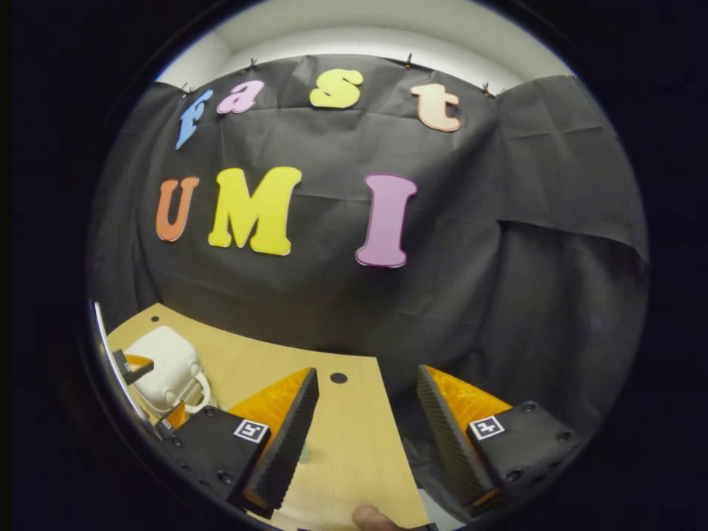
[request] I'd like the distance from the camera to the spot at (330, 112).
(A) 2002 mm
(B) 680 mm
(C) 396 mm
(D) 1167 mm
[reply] B
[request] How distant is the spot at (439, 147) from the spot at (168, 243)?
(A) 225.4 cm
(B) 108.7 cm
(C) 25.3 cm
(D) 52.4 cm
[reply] B
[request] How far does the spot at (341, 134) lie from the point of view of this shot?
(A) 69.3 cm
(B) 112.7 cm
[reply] A
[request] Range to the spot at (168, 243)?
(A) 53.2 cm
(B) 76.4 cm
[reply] B
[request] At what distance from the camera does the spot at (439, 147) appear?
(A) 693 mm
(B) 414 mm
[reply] A
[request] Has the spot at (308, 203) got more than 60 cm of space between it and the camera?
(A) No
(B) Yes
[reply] B
